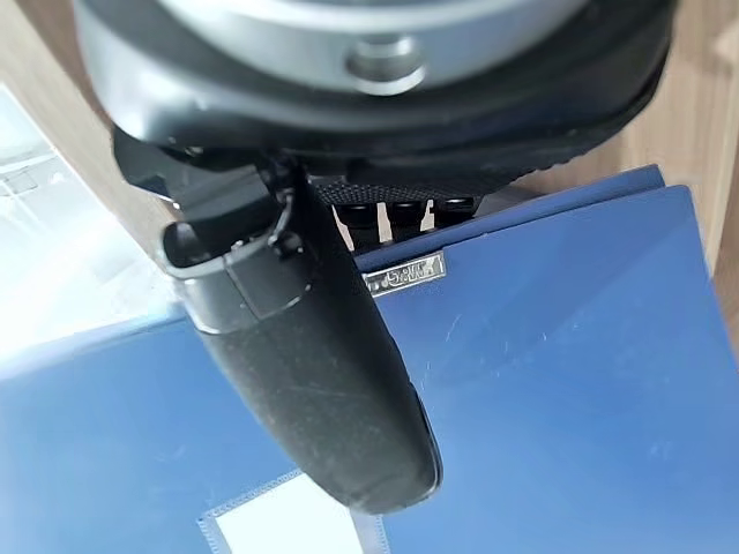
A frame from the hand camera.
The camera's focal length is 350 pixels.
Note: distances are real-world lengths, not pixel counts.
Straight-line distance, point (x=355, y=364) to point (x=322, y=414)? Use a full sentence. The direct distance between point (x=355, y=364) and point (x=322, y=414) works out to 1.3 centimetres.
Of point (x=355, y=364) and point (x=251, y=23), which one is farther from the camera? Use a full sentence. Between point (x=251, y=23) and point (x=355, y=364), the object deeper in the scene is point (x=355, y=364).
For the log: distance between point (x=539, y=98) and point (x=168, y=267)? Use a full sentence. Measured in 3D, the distance from point (x=539, y=98) to point (x=168, y=267) is 6.5 centimetres.
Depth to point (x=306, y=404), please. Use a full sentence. Point (x=306, y=404) lies at roughly 7.1 centimetres from the camera.
